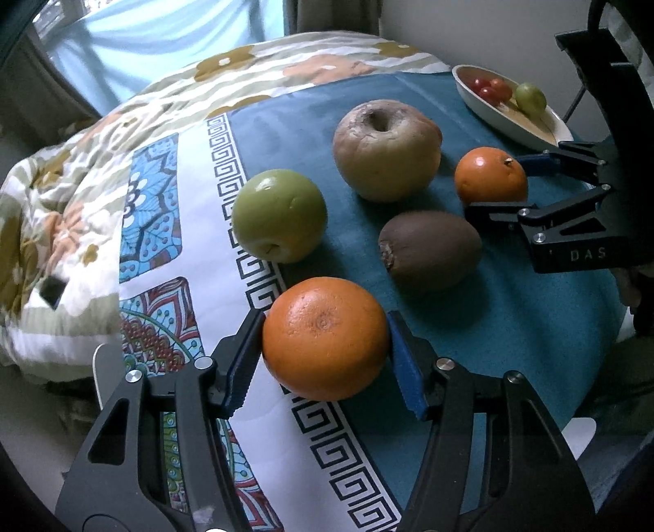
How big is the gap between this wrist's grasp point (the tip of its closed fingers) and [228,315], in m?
0.060

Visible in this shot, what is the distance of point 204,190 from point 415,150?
0.537ft

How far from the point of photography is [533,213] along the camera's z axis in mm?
100

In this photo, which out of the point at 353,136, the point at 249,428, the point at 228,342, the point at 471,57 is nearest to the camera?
the point at 228,342

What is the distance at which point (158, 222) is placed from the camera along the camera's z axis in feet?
0.577

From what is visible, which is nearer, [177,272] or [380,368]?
[380,368]

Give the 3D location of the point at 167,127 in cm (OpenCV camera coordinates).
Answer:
(-47.4, -36.7, 57.9)

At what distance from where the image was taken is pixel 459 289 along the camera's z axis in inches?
5.68

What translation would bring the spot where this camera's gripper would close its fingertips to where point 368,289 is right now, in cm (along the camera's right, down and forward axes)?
(2.6, -1.2, 1.7)

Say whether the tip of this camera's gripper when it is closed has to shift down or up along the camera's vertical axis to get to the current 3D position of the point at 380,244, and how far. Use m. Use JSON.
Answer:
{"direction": "up", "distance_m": 0.038}

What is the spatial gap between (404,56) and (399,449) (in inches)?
42.68

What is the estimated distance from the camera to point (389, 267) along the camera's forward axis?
5.12 inches

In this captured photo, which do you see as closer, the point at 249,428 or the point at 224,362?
the point at 224,362

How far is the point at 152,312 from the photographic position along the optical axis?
5.57 inches

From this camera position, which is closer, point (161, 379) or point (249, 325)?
point (161, 379)

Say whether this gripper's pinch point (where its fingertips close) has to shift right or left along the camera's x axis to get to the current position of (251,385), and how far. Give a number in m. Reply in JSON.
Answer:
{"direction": "left", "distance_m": 0.041}

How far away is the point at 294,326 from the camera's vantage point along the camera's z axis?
0.307ft

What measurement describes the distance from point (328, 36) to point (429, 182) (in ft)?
3.732

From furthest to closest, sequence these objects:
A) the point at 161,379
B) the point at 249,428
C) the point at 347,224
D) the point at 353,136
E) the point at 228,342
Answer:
the point at 347,224
the point at 353,136
the point at 249,428
the point at 228,342
the point at 161,379

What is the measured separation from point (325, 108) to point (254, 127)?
7.9 centimetres

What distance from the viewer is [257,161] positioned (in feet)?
0.668

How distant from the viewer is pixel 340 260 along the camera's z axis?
158 mm

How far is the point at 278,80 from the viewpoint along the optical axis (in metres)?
0.626

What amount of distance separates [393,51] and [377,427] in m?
1.131

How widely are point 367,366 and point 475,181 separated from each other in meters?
0.137

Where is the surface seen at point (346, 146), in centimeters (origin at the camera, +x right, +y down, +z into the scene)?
(1.3, -6.2, 14.0)

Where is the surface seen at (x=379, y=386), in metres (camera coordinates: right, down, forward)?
(0.029, 0.074, 0.121)
